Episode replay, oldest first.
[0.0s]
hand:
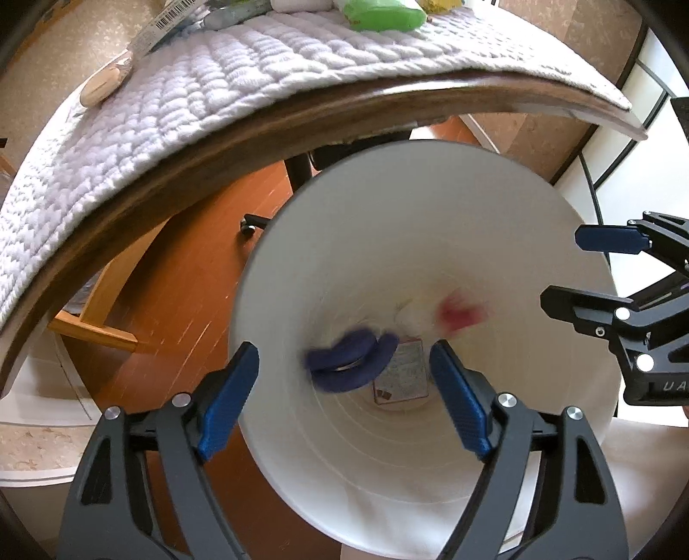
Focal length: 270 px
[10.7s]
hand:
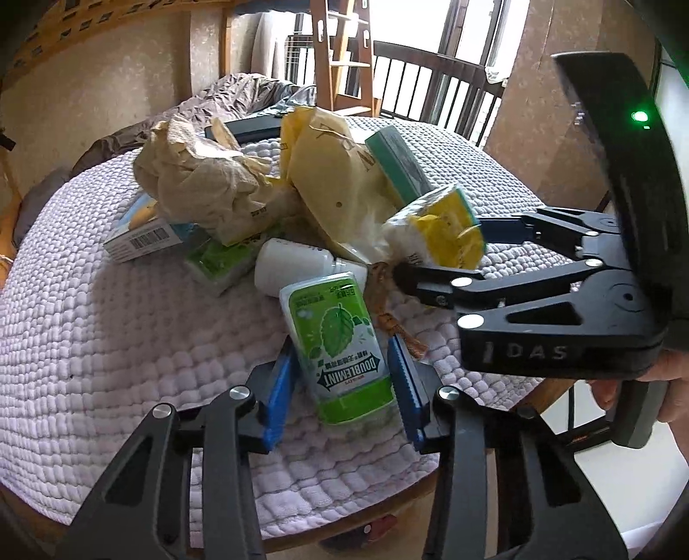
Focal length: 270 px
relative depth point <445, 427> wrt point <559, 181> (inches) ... -26.1
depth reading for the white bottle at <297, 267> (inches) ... 5.0
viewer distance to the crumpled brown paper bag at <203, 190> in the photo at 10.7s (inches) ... 3.7
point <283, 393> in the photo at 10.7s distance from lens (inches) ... 3.4
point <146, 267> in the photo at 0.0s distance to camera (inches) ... 37.8
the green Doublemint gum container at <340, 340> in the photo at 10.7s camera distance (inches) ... 4.2
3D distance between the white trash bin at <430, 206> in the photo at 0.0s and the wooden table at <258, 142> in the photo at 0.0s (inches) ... 5.6
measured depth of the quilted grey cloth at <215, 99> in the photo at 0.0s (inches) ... 2.3
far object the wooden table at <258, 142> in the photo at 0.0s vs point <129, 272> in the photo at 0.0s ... point <129, 272> in the photo at 0.0s
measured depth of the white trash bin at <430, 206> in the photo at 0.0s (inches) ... 6.9
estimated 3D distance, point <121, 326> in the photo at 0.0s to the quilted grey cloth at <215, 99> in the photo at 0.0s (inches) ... 50.3
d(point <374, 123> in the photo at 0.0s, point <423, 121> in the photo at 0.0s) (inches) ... 0.9
